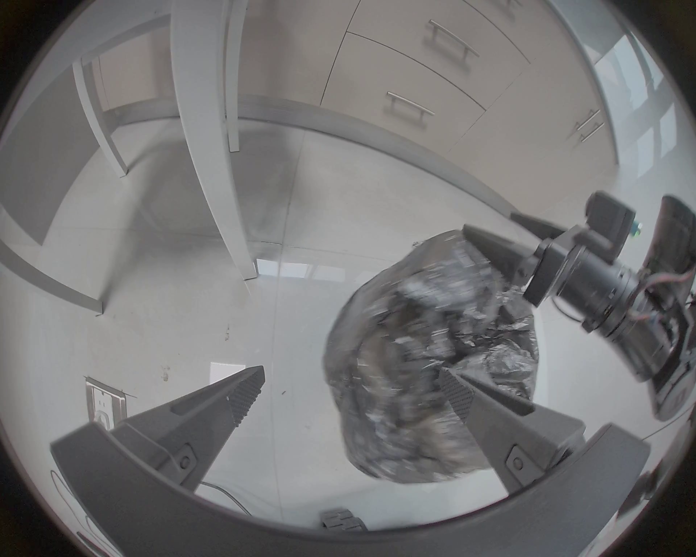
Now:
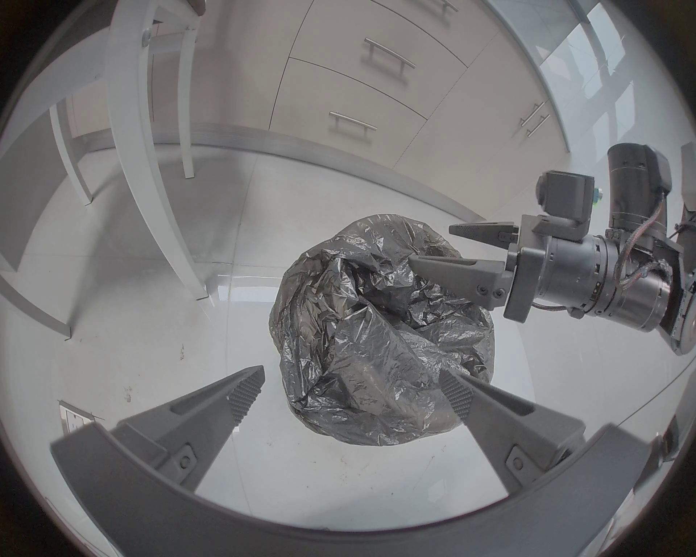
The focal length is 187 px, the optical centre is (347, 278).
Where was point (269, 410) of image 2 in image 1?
[310, 394]
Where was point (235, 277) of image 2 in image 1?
[284, 258]
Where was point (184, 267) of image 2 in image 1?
[240, 249]
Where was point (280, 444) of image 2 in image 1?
[318, 427]
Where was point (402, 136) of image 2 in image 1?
[458, 124]
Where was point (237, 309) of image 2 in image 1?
[286, 291]
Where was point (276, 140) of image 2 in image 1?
[325, 117]
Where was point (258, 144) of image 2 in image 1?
[306, 120]
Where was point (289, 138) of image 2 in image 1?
[339, 116]
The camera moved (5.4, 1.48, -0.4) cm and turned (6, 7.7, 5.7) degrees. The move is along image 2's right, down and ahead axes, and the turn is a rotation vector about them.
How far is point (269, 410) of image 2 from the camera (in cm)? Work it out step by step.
Match in image 1: (310, 394)
Lens distortion: too large to triangulate
Estimated depth: about 26.2 cm
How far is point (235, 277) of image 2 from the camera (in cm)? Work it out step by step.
Match in image 1: (284, 258)
Lens distortion: too large to triangulate
Estimated depth: about 34.5 cm
